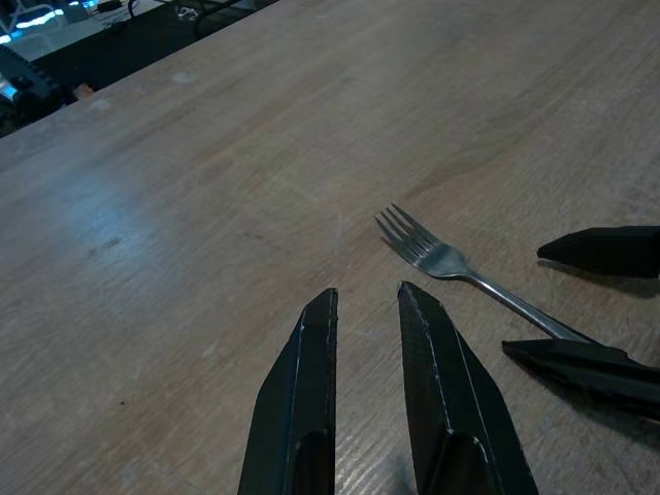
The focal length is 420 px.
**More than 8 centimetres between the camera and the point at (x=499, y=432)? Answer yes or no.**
No.

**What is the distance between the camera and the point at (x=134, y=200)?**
About 29 centimetres from the camera.

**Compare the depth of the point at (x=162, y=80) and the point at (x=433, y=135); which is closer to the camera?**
It's the point at (x=433, y=135).

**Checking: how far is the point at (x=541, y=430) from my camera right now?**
Maybe 16 centimetres.

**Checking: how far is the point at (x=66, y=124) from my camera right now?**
Depth: 39 centimetres.

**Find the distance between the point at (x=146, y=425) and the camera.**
18 centimetres from the camera.

